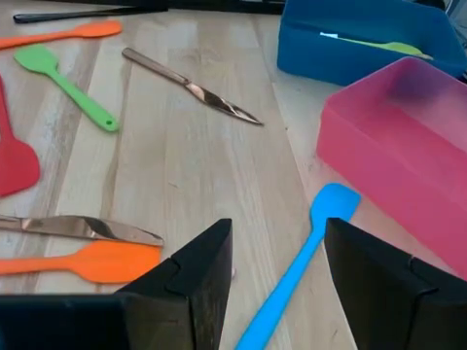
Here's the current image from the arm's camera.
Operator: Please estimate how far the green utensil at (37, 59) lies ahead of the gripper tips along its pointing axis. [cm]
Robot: Still 33.2 centimetres.
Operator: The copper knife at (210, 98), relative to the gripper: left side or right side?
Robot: Left!
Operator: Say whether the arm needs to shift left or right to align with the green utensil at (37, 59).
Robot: From what I can see, left.
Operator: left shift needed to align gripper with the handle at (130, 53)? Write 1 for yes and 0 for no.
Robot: 1
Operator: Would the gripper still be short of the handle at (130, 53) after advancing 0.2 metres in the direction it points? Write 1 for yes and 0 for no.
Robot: 1
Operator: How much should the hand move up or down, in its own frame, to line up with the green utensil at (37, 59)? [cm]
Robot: You'd move 5.5 centimetres up.
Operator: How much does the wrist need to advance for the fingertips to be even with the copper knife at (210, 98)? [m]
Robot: Something like 0.311 metres.
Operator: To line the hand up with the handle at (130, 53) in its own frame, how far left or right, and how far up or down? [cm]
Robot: Shift 17.5 centimetres left and 6.2 centimetres up.
